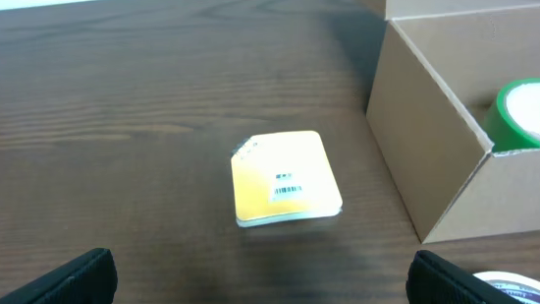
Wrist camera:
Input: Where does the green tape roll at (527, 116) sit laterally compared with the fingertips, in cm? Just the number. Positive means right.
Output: 23.1
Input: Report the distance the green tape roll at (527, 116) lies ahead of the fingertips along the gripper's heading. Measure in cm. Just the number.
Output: 18.7
